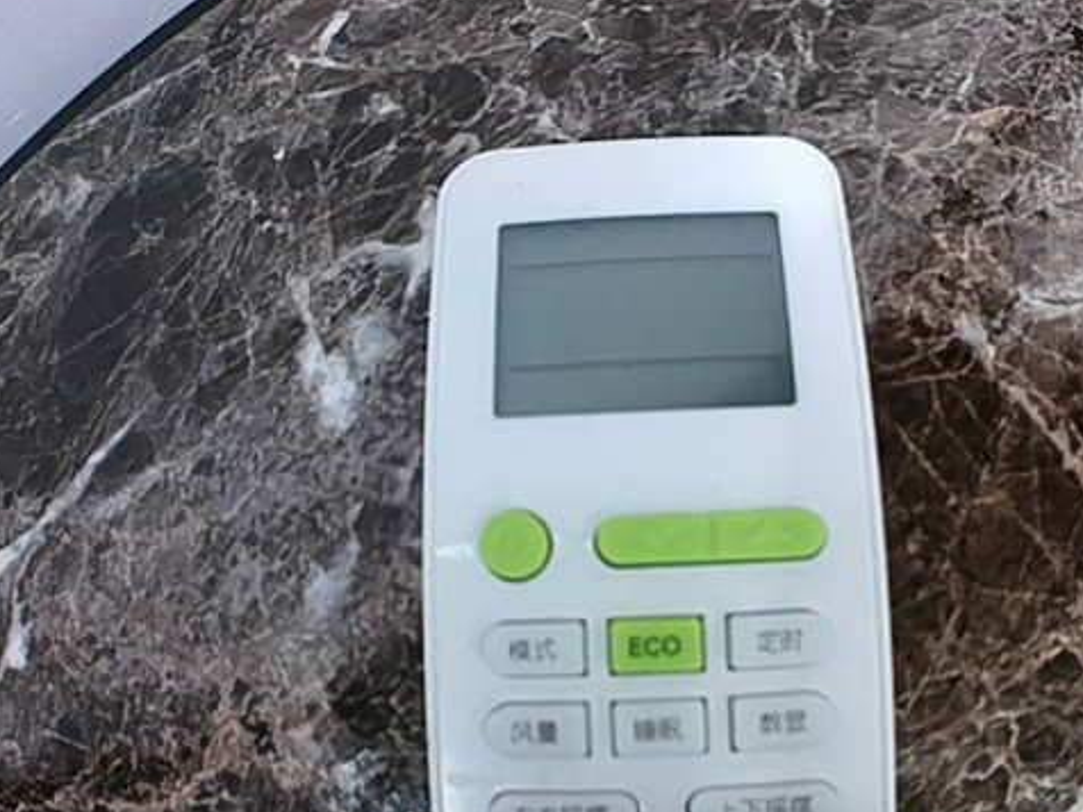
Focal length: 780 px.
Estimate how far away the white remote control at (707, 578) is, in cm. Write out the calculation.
Real size ≈ 5.4 cm
Edge pixels: (426, 578), (886, 578)
Size in the image = 886 − 426 = 460 px
Distance = focal length × real size / size in the image = 780 × 5.4 / 460 = 9.2 cm
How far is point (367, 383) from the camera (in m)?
0.111
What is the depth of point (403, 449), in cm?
10.9
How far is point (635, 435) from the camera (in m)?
0.092
